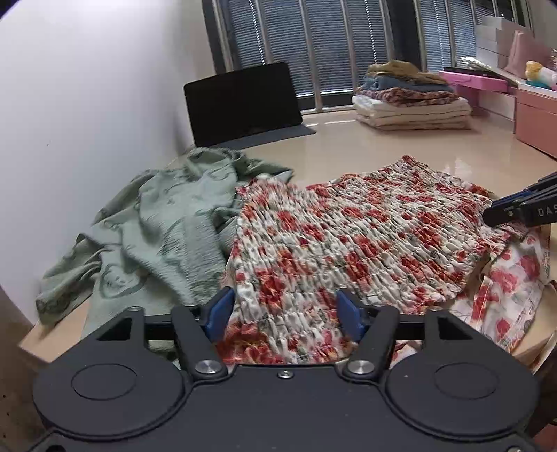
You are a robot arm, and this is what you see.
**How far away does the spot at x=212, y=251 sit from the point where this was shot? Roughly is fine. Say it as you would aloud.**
Nineteen centimetres.

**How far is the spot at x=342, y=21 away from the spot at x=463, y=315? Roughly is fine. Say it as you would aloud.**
Eighty-five centimetres.

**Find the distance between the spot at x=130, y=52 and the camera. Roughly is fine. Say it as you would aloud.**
Thirty-eight centimetres.

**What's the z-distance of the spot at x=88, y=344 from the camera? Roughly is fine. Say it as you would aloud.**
Six centimetres.

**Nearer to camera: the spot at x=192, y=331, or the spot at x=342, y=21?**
The spot at x=192, y=331.

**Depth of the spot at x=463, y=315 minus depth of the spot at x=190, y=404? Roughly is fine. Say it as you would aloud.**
Nine centimetres.

